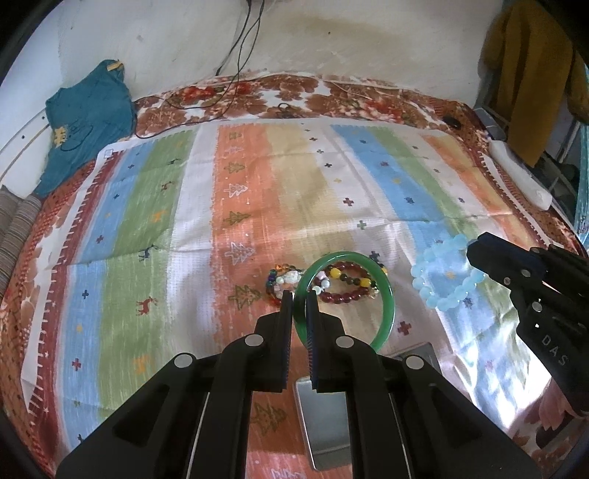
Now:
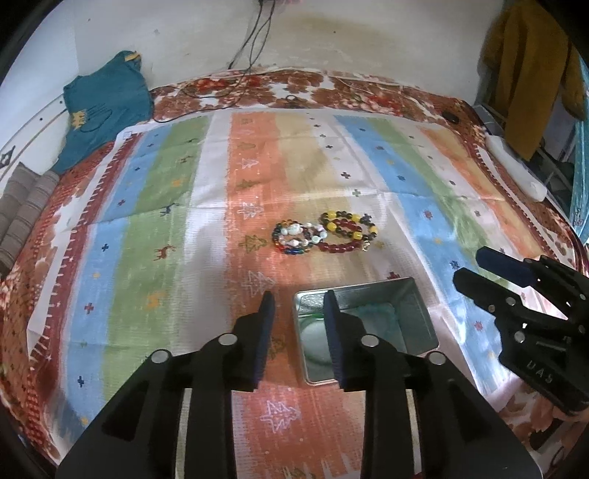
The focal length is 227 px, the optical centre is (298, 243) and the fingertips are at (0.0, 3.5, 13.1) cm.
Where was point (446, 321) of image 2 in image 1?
[458, 370]
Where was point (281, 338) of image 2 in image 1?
[281, 408]
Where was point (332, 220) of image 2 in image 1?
[336, 263]
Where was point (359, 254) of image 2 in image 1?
[366, 303]
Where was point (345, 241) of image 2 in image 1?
[350, 289]
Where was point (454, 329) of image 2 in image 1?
[466, 376]
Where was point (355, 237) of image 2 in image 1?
[362, 284]
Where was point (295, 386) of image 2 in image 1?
[299, 453]
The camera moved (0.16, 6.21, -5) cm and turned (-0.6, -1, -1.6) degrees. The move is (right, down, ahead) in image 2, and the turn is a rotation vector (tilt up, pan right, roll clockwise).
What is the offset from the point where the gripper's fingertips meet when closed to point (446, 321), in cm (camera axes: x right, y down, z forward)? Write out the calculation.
Match in image 1: (458, 370)
Lens distortion: too large to triangulate
Depth ≈ 25.5 cm
Right of the camera ≈ 20.8 cm
Down from the camera ≈ 11.0 cm
Offset = (right, down, depth) − fingertips = (20.8, 11.0, 25.5) − (0.0, 3.5, 13.1) = (20.8, 7.5, 12.4) cm
Between the fingers? no
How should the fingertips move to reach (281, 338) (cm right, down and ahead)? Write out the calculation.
Match in image 1: (281, 408)
Lens distortion: too large to triangulate
Depth ≈ 24.3 cm
Right of the camera ≈ -2.0 cm
Down from the camera ≈ 10.9 cm
Offset = (right, down, depth) − fingertips = (-2.0, 10.9, 24.3) − (0.0, 3.5, 13.1) = (-2.0, 7.4, 11.2) cm
Between the fingers? no
